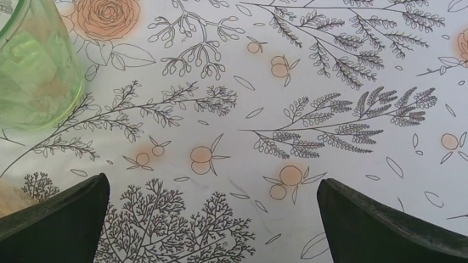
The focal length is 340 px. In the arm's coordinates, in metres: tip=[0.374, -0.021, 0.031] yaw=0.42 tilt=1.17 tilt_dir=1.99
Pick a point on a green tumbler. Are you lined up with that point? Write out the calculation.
Green tumbler: at (14, 74)
Going straight down, the gripper lands at: (213, 193)
Gap right in the image ~ -0.073 m
Gap up in the image ~ 0.034 m
Image right, in the arm's axes = (cos(yaw), sin(yaw)) = (cos(0.42), sin(0.42)) = (0.913, 0.408)
Image up, in the arm's axes = (-sin(yaw), cos(yaw)) = (-0.408, 0.913)
Move = gap right * image right + gap up * image up = -0.073 * (0.913, 0.408) + 0.034 * (-0.408, 0.913) = (-0.081, 0.001) m
New position = tip + move = (0.374, -0.021) + (-0.081, 0.001) = (0.293, -0.020) m
Length of the move = sqrt((-0.081)**2 + 0.001**2) = 0.081 m
Lined up (within 0.02 m)? 0.081 >= 0.02, so no
